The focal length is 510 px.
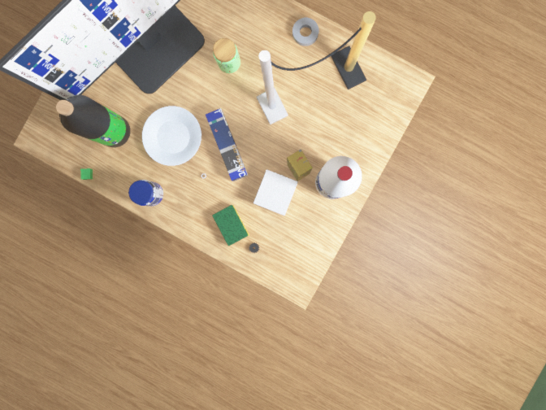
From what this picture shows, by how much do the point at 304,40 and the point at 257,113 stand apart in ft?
0.73

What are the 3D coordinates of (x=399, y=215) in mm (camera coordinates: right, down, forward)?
(524, 42, 2128)

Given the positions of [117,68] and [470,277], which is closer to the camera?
[117,68]

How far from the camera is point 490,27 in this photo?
2.13 meters

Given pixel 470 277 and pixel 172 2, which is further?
pixel 470 277

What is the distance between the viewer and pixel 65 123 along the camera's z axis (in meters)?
1.11

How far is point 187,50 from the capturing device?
1.35 metres

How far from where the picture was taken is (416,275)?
212.2 centimetres

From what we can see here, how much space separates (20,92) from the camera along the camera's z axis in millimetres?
2184

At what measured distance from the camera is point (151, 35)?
1.30 metres

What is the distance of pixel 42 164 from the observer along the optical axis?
7.140ft

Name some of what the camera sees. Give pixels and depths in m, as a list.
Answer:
- box [299, 165]: 1.164 m
- jar [145, 193]: 1.251 m
- bottle [338, 177]: 1.048 m
- monitor [100, 41]: 1.124 m

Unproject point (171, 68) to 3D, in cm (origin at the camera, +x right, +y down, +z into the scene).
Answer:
(-27.0, -36.1, 135.3)

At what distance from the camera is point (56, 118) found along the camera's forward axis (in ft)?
4.49

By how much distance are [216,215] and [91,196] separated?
105.3 cm

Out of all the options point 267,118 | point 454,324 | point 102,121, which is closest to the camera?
point 102,121

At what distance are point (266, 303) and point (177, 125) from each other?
3.364ft

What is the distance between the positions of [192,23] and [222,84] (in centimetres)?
18.0
